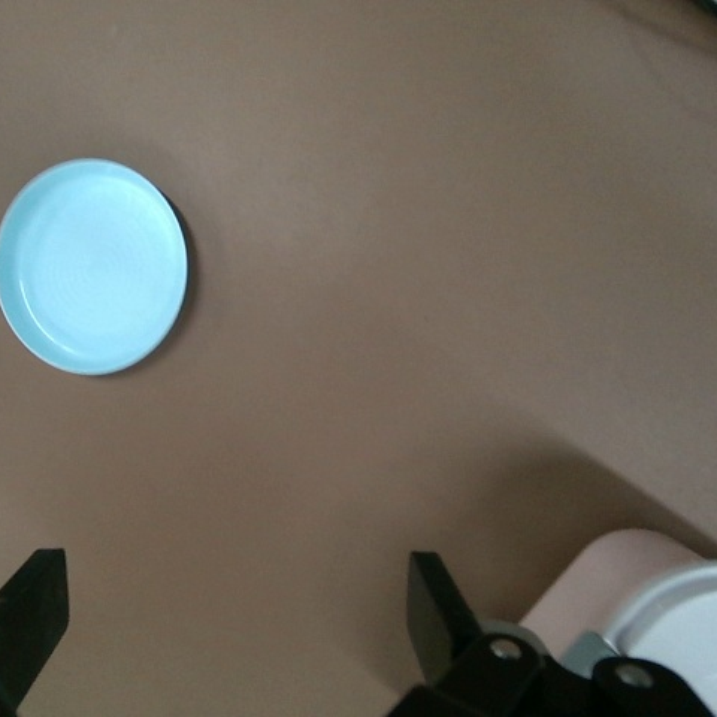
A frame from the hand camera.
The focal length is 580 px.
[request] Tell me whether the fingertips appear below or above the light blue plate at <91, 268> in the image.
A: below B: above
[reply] A
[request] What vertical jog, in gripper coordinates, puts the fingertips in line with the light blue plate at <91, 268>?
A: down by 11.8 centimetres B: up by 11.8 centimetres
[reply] B
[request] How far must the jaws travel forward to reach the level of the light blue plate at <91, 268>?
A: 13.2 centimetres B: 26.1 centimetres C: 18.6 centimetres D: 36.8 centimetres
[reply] D
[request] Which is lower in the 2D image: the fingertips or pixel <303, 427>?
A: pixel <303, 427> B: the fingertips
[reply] B
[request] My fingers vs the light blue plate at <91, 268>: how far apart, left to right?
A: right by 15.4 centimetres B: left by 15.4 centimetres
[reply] B
